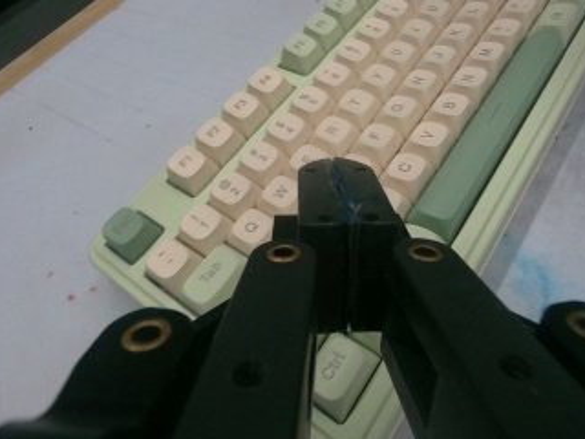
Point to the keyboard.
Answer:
(509,156)

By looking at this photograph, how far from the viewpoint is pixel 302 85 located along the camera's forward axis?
0.20 metres

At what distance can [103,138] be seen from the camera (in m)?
0.27

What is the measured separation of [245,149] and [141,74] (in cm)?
17.1

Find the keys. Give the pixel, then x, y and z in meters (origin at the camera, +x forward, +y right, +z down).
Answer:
(326, 138), at (0.171, 0.015, -0.035)

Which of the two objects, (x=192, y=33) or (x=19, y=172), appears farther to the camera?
(x=192, y=33)

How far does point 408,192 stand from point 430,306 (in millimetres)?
95

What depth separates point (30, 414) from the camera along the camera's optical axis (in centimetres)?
17.2

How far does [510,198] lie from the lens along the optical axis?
0.15 metres

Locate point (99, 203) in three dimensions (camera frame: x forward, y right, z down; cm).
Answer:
(23.4, -11.1, -0.9)

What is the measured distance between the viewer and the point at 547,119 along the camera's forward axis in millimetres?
159

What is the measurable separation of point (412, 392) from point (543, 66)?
162 mm

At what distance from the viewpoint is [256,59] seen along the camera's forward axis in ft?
0.90

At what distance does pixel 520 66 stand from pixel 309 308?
6.55 inches

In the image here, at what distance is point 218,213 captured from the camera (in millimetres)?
161

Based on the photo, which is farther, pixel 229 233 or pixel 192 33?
pixel 192 33

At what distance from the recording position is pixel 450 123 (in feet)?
0.53

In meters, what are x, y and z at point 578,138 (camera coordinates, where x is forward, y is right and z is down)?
(0.173, 0.130, -0.037)

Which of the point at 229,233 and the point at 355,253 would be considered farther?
the point at 229,233
